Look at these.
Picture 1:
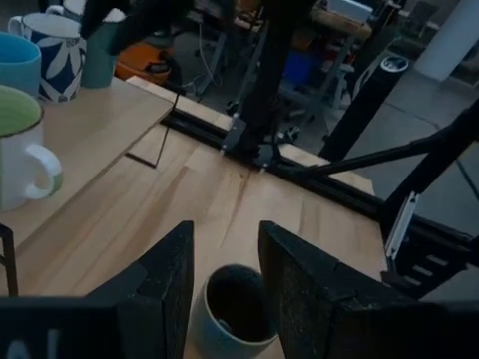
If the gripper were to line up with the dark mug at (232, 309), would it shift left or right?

right

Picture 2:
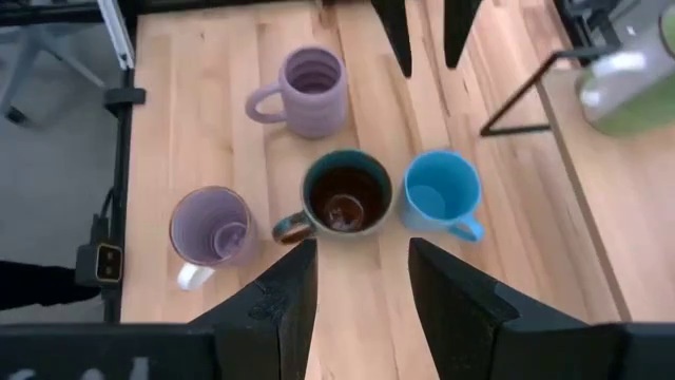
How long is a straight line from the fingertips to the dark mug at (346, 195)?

35.3 centimetres

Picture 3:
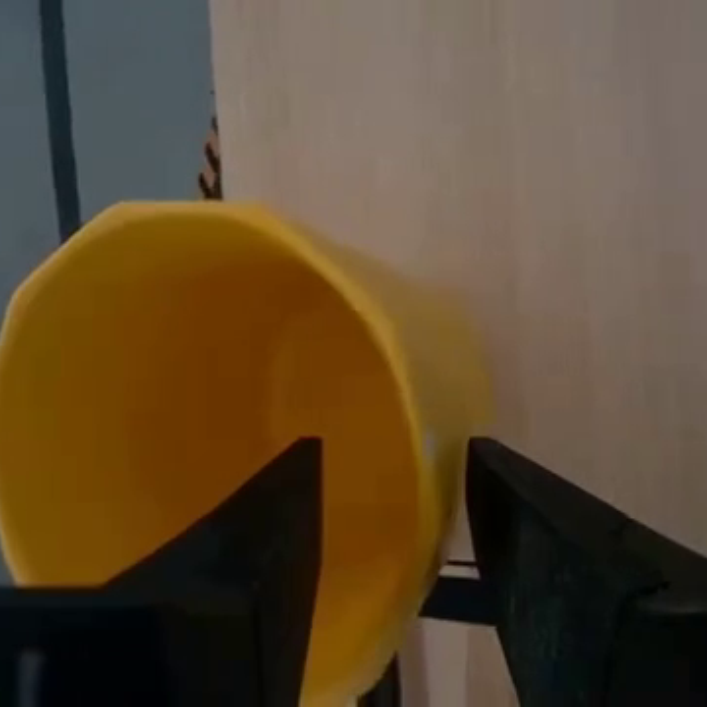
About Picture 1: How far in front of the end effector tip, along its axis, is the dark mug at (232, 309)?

25.8 centimetres

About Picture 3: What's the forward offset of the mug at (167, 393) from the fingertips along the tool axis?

4.3 centimetres

